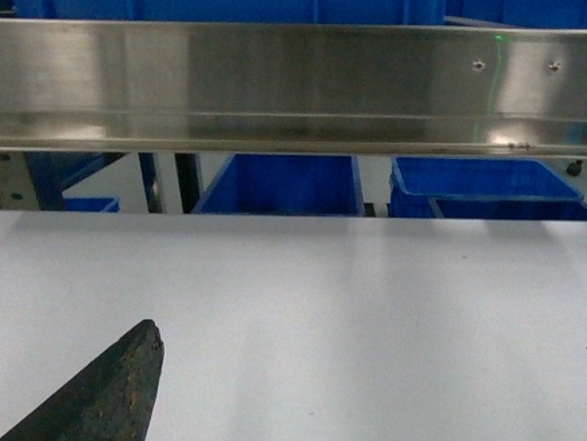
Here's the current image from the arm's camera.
Query: Quick one: the surface at <499, 250> or the surface at <217, 0>, which is farther out from the camera?
Result: The surface at <499, 250>.
Query: Please determine how far apart the surface at <238, 349> and the surface at <198, 267> are.
Result: 10.3 cm.
Query: Let me know the depth of the surface at <238, 349>.
Result: 37.4 cm.
Query: camera distance: the surface at <82, 406> less than the surface at <198, 267>? (Y/N)
Result: Y.
Query: What depth would a depth sensor at the camera report for the surface at <465, 361>?
Result: 35.6 cm.
Query: Camera distance of the surface at <167, 393>?
Result: 34.4 cm.
